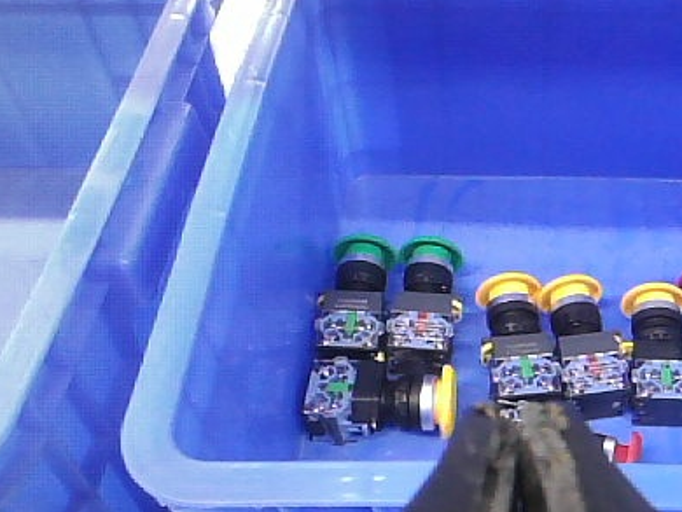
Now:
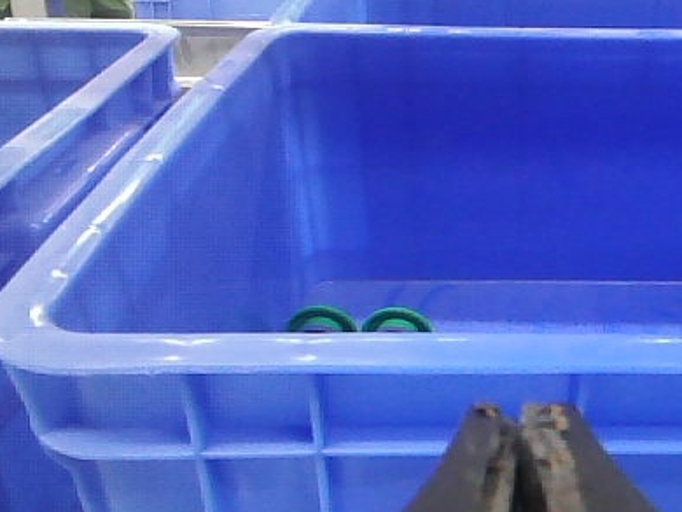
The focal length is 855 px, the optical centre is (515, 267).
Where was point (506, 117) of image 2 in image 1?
[532, 39]
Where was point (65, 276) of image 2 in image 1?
[175, 384]
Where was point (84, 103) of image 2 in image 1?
[142, 106]
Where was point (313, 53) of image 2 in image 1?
out of view
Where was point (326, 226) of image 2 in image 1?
[361, 130]
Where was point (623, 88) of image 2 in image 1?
[650, 13]
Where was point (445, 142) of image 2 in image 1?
[472, 60]
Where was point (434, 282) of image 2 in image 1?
[463, 176]
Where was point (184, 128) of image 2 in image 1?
[238, 154]
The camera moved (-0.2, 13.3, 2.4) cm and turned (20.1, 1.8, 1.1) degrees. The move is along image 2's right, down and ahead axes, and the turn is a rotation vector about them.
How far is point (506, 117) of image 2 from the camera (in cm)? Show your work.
Same point in image 1: (532, 39)
Lens distortion: small
Corrected for the turn = (532, 39) rotated by (-20.1, -1.8, -1.1) degrees = (503, 344)
Shift in y = 344 − 117 = 227 px
Pixels from centre = 344 − 267 = 77 px
Depth = (focal length × move down − pixels from centre × move ahead) ÷ shift = (855 × 13.3 − 77 × 2.4) ÷ 227 = (11371.5 − 184.8) ÷ 227 = 11186.7 ÷ 227 = 49.3 cm
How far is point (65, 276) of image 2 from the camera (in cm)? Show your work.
Same point in image 1: (175, 384)
Lens distortion: small
Corrected for the turn = (175, 384) rotated by (-20.1, -1.8, -1.1) degrees = (105, 732)
Shift in y = 732 − 276 = 456 px
Pixels from centre = 732 − 267 = 465 px
Depth = (focal length × move down − pixels from centre × move ahead) ÷ shift = (855 × 13.3 − 465 × 2.4) ÷ 456 = (11371.5 − 1116) ÷ 456 = 10255.5 ÷ 456 = 22.5 cm
